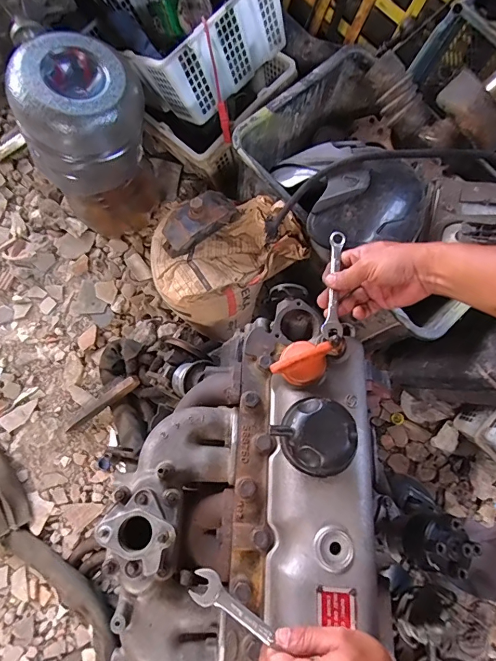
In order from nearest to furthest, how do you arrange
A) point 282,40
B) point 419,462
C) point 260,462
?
point 260,462 → point 282,40 → point 419,462

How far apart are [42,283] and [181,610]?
3.223 ft

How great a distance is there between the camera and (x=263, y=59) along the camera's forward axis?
3.119 feet

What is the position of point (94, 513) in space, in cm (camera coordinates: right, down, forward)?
(-37.5, 44.7, 100.6)

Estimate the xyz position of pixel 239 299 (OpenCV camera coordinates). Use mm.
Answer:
(-19, -73, 970)

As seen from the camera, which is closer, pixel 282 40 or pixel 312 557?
pixel 312 557

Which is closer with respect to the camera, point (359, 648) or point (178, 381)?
point (359, 648)

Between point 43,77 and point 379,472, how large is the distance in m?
1.124

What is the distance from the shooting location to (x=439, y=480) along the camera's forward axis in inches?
42.13

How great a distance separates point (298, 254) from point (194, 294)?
9.78 inches

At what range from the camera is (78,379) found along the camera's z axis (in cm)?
109.2

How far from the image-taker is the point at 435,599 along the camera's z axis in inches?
24.70

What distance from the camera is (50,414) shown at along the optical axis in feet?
3.523

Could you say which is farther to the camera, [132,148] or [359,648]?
[132,148]

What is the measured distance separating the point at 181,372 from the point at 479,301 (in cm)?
64.1

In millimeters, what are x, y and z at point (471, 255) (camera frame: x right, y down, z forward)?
(215, -72, 394)

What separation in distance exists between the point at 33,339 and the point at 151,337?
332 mm

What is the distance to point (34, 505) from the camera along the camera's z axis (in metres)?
1.001

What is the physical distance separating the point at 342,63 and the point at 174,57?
382 mm

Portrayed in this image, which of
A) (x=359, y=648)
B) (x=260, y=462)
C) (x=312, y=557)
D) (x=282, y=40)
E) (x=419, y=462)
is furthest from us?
(x=419, y=462)

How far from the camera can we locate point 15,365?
3.631ft

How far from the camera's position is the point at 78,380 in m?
1.091

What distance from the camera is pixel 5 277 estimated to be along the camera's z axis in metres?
1.177
